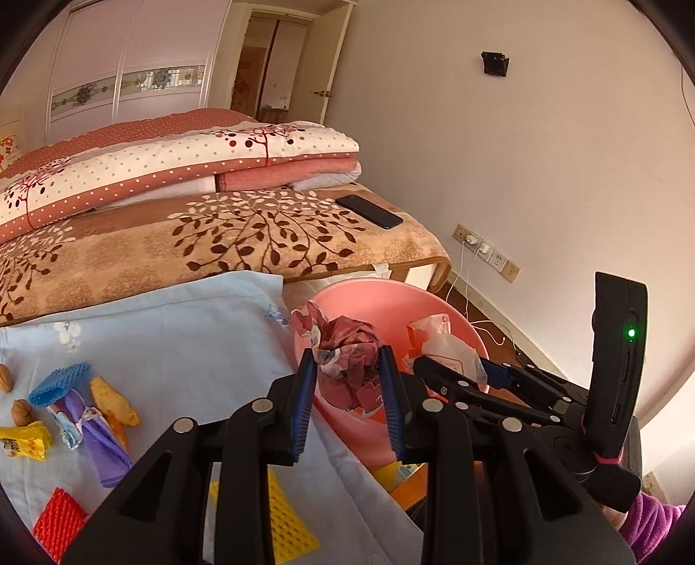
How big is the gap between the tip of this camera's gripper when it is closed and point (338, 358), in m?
0.01

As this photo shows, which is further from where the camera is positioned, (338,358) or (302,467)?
(302,467)

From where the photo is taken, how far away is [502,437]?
0.192 ft

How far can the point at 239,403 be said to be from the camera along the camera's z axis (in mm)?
216

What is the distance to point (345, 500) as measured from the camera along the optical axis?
0.16 meters

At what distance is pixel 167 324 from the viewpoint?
0.26 m

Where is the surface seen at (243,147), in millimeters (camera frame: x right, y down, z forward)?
(-218, -289, 475)

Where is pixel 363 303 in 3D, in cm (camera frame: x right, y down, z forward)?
(2.1, 2.3, 36.2)

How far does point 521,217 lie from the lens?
1.03 meters

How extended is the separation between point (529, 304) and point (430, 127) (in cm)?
113.6

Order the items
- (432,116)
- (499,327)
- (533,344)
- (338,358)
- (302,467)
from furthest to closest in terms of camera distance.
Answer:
(432,116)
(499,327)
(533,344)
(302,467)
(338,358)

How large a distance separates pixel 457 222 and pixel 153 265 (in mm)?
1392

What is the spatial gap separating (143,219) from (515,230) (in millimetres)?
1372

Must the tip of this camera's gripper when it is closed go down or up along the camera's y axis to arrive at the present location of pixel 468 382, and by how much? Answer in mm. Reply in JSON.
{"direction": "down", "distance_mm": 24}

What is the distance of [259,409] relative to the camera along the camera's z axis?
74mm

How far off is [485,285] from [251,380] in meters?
1.30

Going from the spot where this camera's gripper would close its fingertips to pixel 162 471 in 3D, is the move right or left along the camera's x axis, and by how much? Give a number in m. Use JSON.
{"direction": "left", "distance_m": 0.050}

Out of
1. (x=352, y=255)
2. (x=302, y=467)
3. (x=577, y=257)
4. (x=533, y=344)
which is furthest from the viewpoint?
(x=533, y=344)

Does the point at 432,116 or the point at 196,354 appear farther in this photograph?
the point at 432,116

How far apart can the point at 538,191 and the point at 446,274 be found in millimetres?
812

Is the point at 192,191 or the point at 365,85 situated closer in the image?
the point at 192,191

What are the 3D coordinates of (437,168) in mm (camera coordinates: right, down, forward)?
(513, -680, 1382)

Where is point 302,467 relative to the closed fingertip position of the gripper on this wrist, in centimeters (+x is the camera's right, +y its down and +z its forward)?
(-3.7, 11.2, 4.8)

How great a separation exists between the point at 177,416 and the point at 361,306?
0.864 ft

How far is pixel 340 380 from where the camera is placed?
0.12m

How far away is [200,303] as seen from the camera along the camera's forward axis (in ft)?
0.94

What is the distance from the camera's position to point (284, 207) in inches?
20.70
